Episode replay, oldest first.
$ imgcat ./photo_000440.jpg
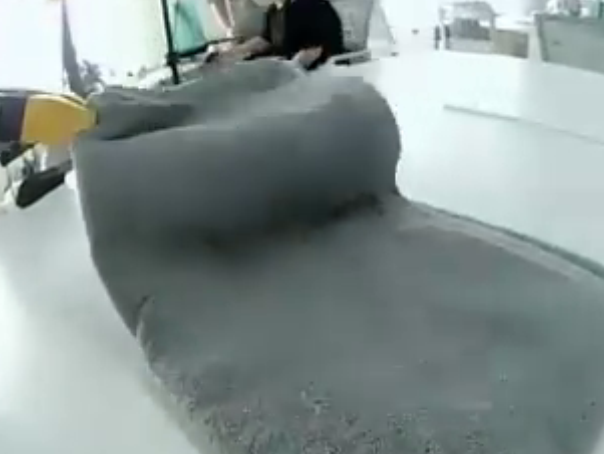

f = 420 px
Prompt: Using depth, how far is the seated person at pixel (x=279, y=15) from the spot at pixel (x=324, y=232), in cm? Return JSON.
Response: {"value_cm": 203.6}

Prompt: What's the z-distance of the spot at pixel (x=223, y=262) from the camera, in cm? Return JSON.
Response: {"value_cm": 22.8}

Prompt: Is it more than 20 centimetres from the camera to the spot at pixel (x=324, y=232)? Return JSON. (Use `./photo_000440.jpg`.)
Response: {"value": true}

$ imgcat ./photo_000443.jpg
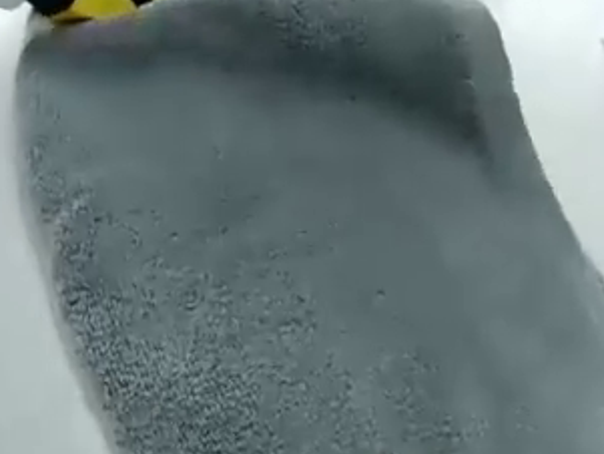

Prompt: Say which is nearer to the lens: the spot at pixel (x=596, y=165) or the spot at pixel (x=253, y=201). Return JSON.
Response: {"value": "spot at pixel (x=253, y=201)"}

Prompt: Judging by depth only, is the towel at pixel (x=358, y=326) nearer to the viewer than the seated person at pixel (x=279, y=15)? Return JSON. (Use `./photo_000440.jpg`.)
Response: {"value": true}

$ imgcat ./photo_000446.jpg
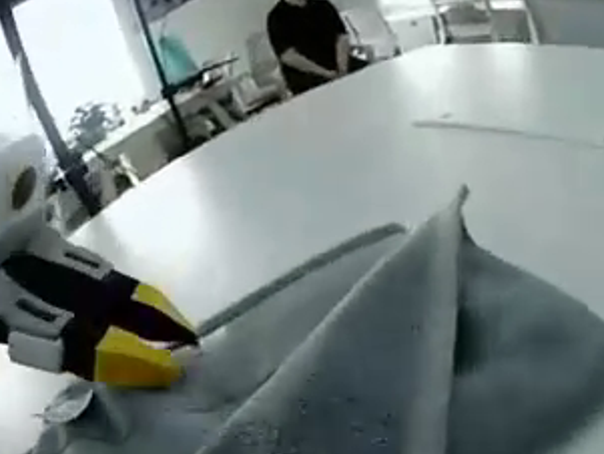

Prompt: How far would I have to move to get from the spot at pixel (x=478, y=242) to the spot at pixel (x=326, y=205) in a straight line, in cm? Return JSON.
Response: {"value_cm": 15.4}

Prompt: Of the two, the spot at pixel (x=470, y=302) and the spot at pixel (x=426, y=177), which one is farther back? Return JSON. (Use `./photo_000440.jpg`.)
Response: {"value": "spot at pixel (x=426, y=177)"}

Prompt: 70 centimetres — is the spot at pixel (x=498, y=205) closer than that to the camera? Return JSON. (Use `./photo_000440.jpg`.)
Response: {"value": true}

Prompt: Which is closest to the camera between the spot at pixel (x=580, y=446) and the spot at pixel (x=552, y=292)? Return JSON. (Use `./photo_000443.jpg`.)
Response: {"value": "spot at pixel (x=580, y=446)"}

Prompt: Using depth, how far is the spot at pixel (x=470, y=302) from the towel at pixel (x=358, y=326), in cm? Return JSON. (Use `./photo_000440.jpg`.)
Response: {"value_cm": 5.0}

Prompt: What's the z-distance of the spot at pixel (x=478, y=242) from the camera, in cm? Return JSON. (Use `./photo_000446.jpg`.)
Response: {"value_cm": 25.2}

